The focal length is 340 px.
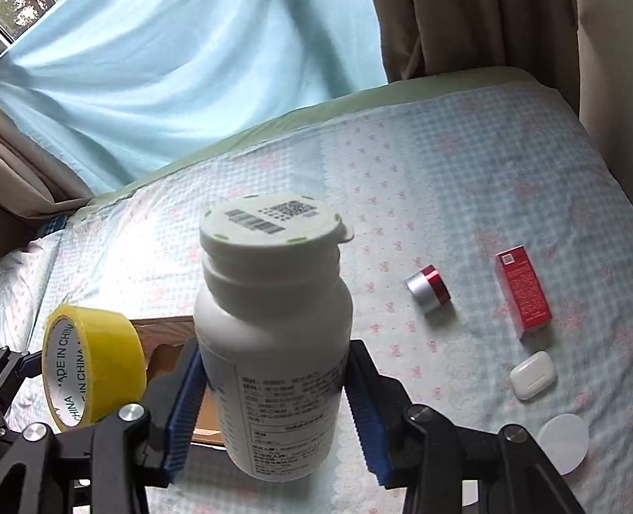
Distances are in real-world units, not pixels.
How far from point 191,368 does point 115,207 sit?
0.916 meters

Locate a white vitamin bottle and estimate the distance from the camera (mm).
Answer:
[273, 344], 83 mm

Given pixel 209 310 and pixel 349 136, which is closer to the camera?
pixel 209 310

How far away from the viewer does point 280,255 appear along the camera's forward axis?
0.256 feet

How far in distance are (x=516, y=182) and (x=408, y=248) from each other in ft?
0.648

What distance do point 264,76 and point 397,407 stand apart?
92.8cm

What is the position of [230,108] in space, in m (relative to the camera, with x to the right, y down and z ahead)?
(-0.241, -0.436, 0.894)

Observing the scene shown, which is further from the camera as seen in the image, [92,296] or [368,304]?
[92,296]

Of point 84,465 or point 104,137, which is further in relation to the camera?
point 104,137

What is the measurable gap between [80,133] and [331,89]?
878mm

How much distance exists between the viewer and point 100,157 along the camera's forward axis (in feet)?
3.378

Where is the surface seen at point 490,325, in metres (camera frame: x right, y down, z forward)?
(0.209, 0.079, 0.359)

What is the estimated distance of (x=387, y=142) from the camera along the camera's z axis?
554 millimetres

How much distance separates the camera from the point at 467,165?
1.551ft

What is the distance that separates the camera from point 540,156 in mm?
428

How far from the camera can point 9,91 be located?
0.721m

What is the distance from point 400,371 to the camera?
0.379 meters

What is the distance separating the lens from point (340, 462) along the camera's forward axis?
353 mm
